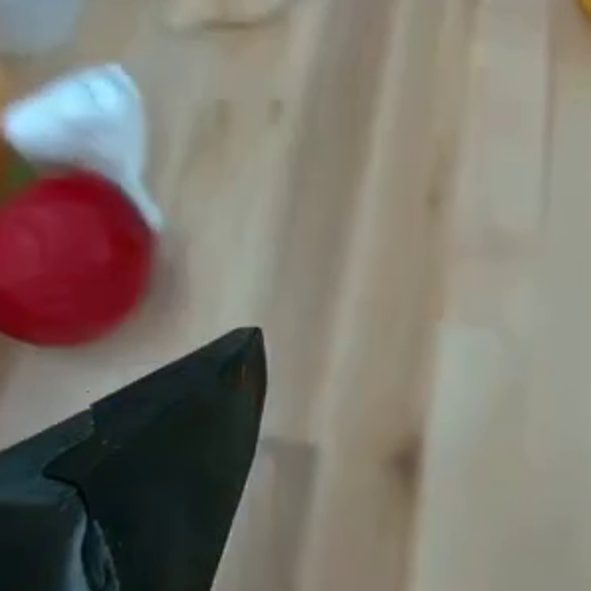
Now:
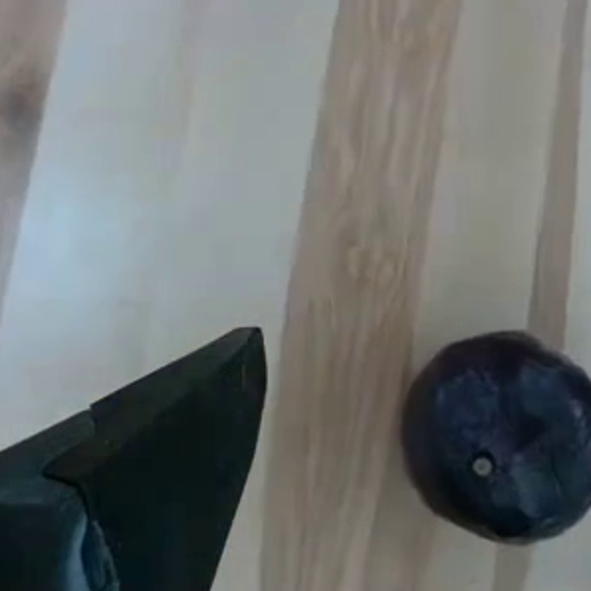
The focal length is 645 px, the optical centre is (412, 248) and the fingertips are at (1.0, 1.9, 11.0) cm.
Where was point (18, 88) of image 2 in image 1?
[406, 449]
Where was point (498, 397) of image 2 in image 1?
out of view
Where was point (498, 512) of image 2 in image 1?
out of view
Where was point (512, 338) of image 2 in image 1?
out of view
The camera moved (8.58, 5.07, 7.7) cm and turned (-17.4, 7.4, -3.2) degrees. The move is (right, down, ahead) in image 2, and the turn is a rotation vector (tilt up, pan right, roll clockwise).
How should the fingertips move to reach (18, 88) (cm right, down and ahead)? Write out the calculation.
Same point in image 1: (406, 449)
Lens distortion: small
Corrected for the turn = (406, 449) rotated by (17.4, -7.4, 3.2) degrees = (318, 245)
Parallax in x = 318 - 18 = 300 px
Pixels from centre = 318 - 412 = -94 px
Depth = (focal length * move right - pixels from centre * move ahead) / parallax = (645 * 8.58 - (-94) * 7.7) / 300 = (5534.1 - (-723.8)) / 300 = 6257.9 / 300 = 20.9 cm
Right of the camera ~ -13.0 cm
Down from the camera ~ -5.2 cm
Offset = (right, down, depth) - fingertips = (-13.0, -5.2, 20.9) - (1.0, 1.9, 11.0) = (-14.0, -7.1, 9.9) cm
Between the fingers? no
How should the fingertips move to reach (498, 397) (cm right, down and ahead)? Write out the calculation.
Same point in image 1: out of view, so can't triangulate
Estimated depth ~ 19.3 cm
Right of the camera = (x - centre x) * depth / focal length = (498 - 412) * 19.3 / 645 = 2.6 cm
Down from the camera = (y - centre y) * depth / focal length = (397 - 248) * 19.3 / 645 = 4.5 cm
Offset = (right, down, depth) - fingertips = (2.6, 4.5, 19.3) - (1.0, 1.9, 11.0) = (1.6, 2.6, 8.3) cm
Between the fingers? no
